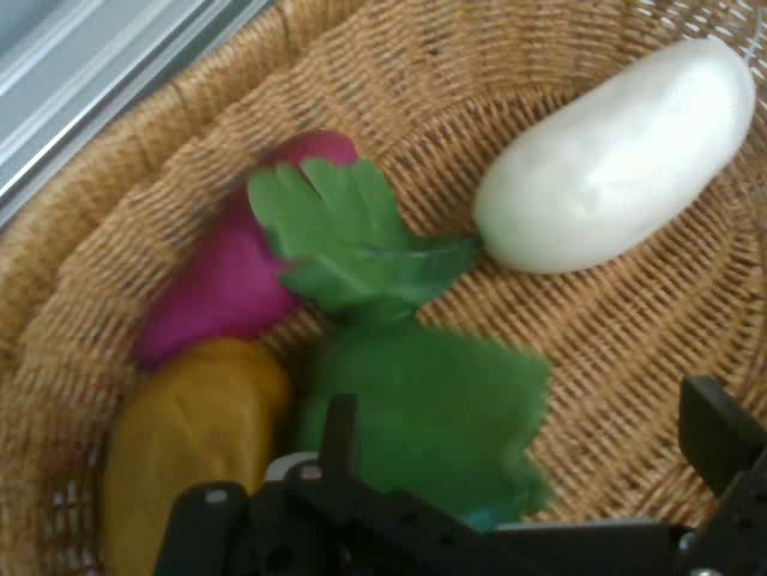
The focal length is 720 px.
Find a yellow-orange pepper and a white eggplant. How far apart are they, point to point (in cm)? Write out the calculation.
Yellow-orange pepper: pixel (198, 433), depth: about 20.9 cm
White eggplant: pixel (623, 162), depth: about 25.3 cm
Offset across the image: about 16.1 cm
Depth offset = 25.3 - 20.9 = 4.4 cm
Total distance = sqrt(offset across the image^2 + depth offset^2) = sqrt(16.1^2 + 4.4^2) = 16.7 cm
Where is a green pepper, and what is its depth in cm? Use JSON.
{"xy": [432, 414], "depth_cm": 20.6}
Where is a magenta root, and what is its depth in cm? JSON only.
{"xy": [229, 282], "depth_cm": 23.6}
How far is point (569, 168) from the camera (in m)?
0.251
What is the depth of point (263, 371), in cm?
22.8
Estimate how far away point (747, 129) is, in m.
0.279
